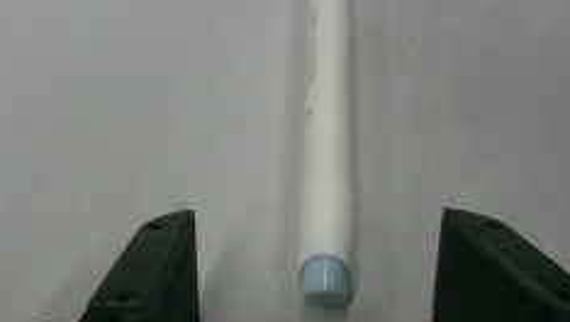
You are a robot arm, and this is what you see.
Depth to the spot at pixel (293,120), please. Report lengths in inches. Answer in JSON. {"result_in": 6.0}
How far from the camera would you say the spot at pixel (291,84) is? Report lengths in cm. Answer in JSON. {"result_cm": 16.0}
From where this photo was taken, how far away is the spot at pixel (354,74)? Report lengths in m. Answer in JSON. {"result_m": 0.165}
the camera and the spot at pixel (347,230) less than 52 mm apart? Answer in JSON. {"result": false}
